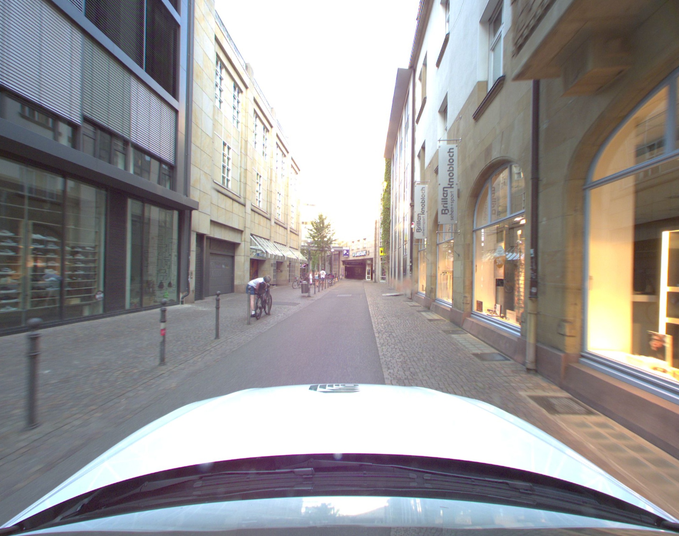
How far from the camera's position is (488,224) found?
690 cm

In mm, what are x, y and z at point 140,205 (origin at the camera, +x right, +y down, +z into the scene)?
(-6914, -2121, 10285)

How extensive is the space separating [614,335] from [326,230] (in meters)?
34.5

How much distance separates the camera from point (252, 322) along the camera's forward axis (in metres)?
8.68

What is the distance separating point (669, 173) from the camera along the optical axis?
16.5 ft

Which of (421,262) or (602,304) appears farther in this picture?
(421,262)

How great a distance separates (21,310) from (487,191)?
11.4 meters

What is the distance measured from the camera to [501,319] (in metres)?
6.19

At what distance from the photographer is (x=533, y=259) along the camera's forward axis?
15.0ft

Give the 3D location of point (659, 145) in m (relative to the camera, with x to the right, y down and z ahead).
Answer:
(2.98, -1.13, 2.95)

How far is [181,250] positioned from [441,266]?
10.3 m

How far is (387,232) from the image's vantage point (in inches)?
1180

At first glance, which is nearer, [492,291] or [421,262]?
[492,291]

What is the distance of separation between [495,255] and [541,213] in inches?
84.2

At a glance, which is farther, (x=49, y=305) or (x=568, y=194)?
(x=49, y=305)

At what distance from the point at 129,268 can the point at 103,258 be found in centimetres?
126

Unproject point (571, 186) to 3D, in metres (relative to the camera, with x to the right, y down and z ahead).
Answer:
(2.97, -1.03, 4.02)

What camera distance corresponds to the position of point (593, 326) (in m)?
4.02

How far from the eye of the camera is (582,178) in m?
3.95

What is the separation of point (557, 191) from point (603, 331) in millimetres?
1876

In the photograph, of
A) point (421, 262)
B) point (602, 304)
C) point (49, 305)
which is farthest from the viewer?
point (421, 262)

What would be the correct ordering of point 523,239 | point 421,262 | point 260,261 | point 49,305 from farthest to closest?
1. point 260,261
2. point 421,262
3. point 49,305
4. point 523,239

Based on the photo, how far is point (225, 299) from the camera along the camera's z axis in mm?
15051
